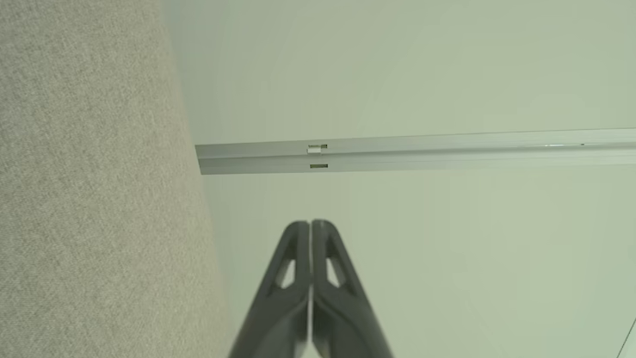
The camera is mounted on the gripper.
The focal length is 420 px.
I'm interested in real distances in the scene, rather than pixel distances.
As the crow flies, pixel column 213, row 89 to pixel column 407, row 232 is 0.458 metres.
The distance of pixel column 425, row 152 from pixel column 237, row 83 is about 0.343 metres.
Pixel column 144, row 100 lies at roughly 0.305 metres from the camera.
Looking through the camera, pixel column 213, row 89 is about 0.693 metres away.
